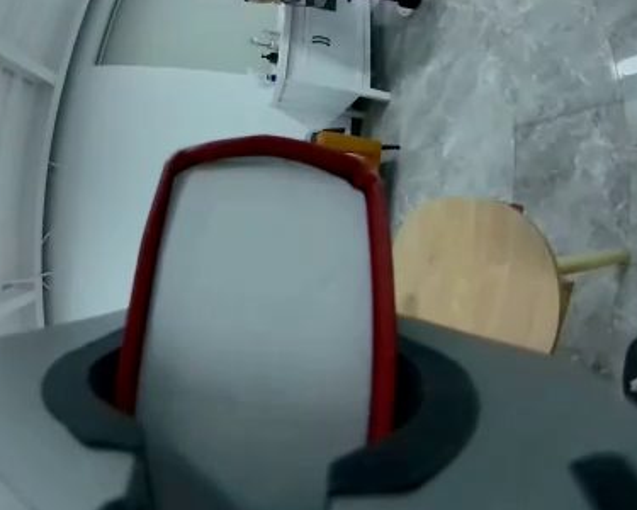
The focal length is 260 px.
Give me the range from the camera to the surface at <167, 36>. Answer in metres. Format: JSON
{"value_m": 1.45}
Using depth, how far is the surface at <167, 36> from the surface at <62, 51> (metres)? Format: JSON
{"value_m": 0.98}
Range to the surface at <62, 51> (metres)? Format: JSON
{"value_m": 1.01}
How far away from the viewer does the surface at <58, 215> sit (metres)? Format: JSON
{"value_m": 1.50}
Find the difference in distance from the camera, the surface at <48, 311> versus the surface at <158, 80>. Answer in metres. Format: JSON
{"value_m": 0.22}
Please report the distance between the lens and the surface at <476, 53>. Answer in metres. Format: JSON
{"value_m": 0.82}
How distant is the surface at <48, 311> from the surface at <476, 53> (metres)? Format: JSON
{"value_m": 3.60}
